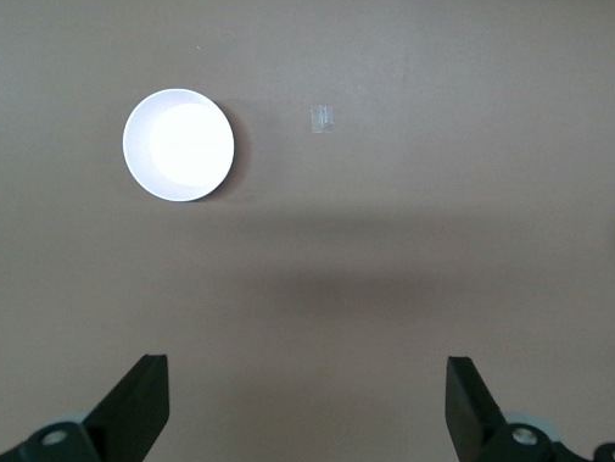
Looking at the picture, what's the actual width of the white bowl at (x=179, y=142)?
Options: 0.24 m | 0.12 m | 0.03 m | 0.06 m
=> 0.12 m
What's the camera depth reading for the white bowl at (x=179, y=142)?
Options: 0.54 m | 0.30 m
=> 0.54 m
